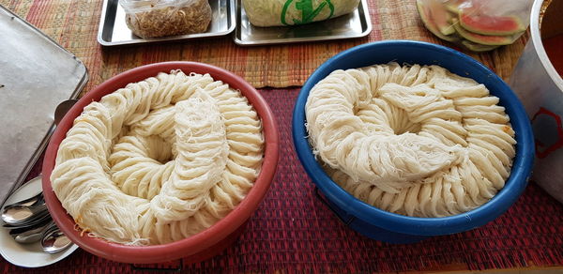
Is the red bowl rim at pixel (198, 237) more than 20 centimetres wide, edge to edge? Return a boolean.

true

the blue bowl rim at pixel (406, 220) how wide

35.8 centimetres

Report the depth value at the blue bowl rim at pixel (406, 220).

68.9 centimetres

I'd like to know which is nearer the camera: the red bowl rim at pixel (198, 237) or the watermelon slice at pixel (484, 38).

the red bowl rim

